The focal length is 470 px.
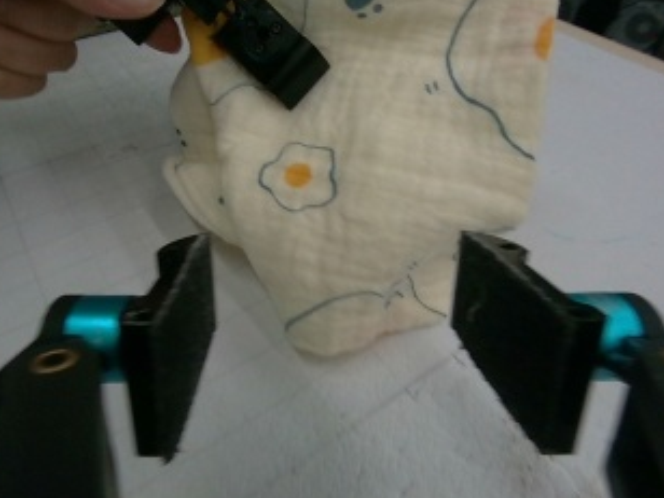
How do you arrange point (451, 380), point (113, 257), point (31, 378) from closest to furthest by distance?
1. point (31, 378)
2. point (451, 380)
3. point (113, 257)

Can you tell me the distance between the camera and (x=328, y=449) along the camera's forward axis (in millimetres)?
149

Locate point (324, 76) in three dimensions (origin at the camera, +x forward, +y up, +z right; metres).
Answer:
(0.166, 0.061, -0.003)

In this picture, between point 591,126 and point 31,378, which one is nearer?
point 31,378

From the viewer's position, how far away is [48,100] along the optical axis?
0.271 meters

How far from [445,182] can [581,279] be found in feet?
0.294

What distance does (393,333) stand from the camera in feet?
0.591

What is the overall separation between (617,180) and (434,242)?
0.150 m

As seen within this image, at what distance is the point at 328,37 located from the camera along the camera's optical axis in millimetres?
165

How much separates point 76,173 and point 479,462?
21.9 centimetres

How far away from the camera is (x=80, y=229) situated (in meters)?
0.202

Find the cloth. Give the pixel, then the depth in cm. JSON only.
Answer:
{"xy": [380, 175], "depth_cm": 15.8}

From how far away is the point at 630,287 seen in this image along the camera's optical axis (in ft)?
0.681

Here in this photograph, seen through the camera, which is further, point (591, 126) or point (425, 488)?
point (591, 126)

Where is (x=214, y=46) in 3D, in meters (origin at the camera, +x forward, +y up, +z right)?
(0.167, 0.074, -0.043)

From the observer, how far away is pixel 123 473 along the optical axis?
0.136m

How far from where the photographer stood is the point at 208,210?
0.193 m

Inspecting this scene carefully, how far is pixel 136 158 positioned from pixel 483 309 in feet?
0.675
